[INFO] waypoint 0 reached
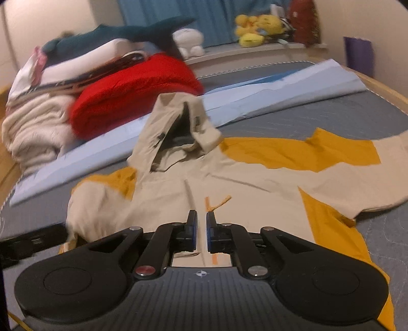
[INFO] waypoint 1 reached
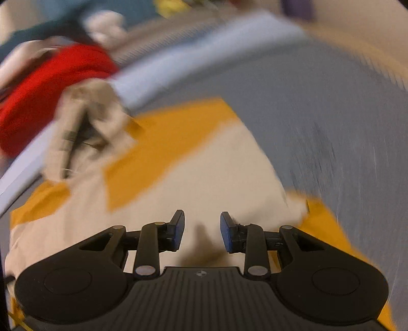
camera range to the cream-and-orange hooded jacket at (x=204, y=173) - 26.6 cm
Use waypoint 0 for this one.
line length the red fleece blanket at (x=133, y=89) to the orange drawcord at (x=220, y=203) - 51.7 cm
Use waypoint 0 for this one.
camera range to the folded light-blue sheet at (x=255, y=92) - 65.0 cm
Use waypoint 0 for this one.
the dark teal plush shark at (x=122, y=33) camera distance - 63.0 cm
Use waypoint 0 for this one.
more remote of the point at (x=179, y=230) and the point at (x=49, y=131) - the point at (x=49, y=131)
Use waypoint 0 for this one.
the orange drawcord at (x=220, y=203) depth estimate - 35.0 cm
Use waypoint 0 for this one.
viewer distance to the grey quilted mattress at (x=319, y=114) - 50.4 cm
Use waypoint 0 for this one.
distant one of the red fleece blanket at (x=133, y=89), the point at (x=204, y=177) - the red fleece blanket at (x=133, y=89)
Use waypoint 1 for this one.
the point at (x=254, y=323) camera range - 3.5 cm
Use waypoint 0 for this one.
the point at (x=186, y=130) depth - 49.5 cm
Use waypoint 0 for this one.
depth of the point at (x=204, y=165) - 42.5 cm
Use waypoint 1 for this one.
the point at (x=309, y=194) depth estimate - 21.4 cm
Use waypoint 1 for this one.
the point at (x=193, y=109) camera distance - 37.0 cm
